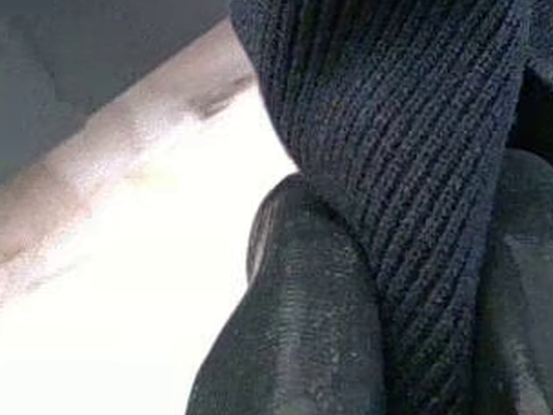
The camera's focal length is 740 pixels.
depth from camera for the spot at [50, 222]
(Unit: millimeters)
about 1086 mm
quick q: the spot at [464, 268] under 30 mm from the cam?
no
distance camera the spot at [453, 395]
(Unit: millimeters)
about 64 mm
